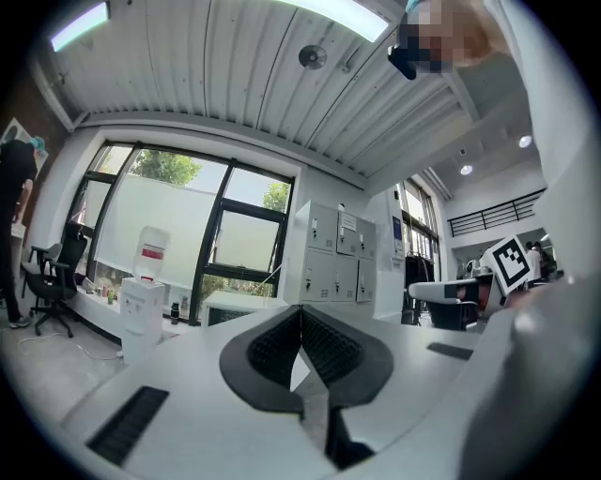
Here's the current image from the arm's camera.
Find the depth of the surface at (425, 295).
Answer:
0.15 meters from the camera.
Please determine how far apart the surface at (319, 178) and the surface at (425, 295) are.
Answer:
About 2.11 meters apart.
Need to know the nearer one: the surface at (295, 239) or the surface at (319, 178).
Answer:
The surface at (295, 239), by the look of it.
Can you estimate how far the surface at (173, 303) is from the surface at (295, 239)?
Answer:
1.52 meters
